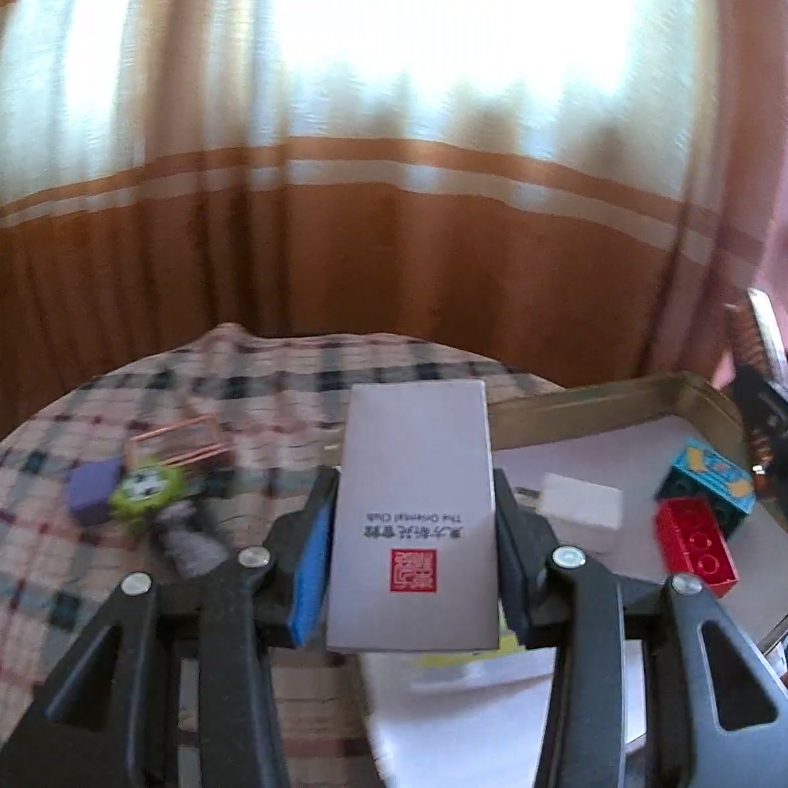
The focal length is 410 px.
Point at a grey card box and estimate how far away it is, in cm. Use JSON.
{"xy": [415, 522], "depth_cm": 9.6}
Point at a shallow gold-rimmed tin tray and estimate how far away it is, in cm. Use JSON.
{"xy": [609, 399], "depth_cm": 26.2}
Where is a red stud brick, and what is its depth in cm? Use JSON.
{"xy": [699, 552], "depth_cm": 16.3}
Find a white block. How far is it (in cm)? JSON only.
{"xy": [581, 501], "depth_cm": 20.2}
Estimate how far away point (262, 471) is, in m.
0.245
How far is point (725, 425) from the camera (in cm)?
24.3
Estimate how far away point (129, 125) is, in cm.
46.1
